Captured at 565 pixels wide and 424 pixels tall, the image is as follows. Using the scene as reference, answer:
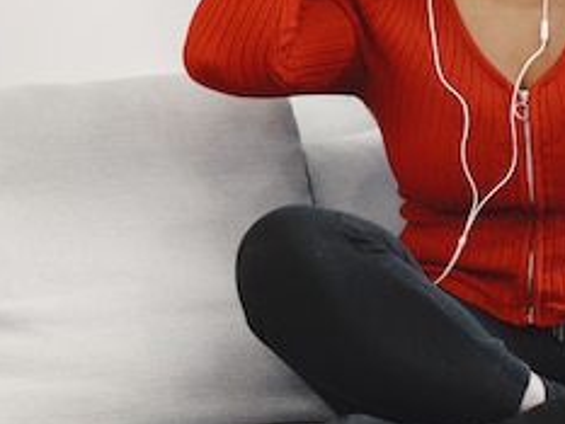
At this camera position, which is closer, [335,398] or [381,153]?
[335,398]

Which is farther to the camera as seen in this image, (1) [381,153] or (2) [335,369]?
(1) [381,153]

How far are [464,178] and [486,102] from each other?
0.08m

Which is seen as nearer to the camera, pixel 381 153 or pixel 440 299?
pixel 440 299

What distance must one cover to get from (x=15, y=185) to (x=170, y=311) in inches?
7.7

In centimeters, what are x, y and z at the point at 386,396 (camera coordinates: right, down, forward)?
(10, 17, 175)

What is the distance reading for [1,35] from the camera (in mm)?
2321

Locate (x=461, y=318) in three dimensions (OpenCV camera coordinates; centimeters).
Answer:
(17, 10, 176)

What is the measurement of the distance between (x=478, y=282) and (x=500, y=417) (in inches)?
9.1

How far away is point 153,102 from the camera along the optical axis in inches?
78.8

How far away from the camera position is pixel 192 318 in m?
1.90

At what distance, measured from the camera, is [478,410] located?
1.75m

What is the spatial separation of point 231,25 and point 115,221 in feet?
0.77

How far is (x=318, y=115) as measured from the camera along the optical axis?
2508 millimetres

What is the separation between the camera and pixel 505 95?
1.92 m

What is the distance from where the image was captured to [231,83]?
1964 millimetres

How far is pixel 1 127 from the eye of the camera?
1.89 m

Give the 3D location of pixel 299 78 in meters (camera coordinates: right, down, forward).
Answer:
(0.02, -0.14, 1.97)

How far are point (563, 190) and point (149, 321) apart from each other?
44 cm

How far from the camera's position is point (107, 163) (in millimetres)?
1932

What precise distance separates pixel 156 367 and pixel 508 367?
0.34 m
